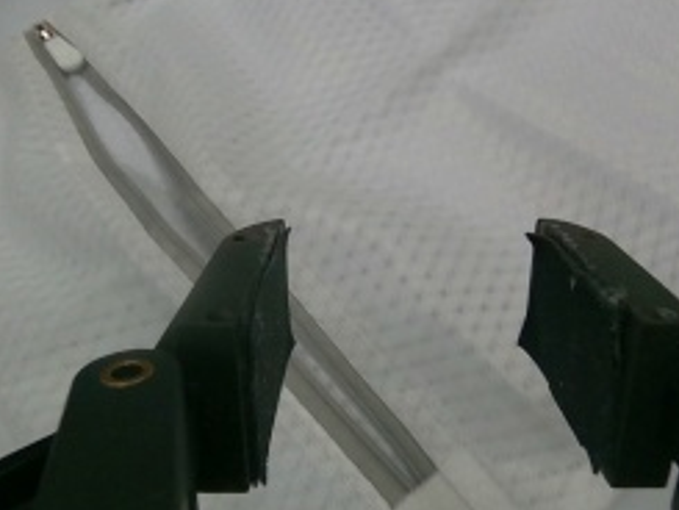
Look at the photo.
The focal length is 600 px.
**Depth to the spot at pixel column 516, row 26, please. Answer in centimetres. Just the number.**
23

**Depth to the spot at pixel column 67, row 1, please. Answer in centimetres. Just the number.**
28

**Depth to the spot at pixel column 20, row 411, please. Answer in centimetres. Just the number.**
19

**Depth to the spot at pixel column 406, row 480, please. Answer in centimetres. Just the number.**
16

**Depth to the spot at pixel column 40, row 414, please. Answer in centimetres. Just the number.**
19

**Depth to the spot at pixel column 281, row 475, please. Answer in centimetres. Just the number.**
17

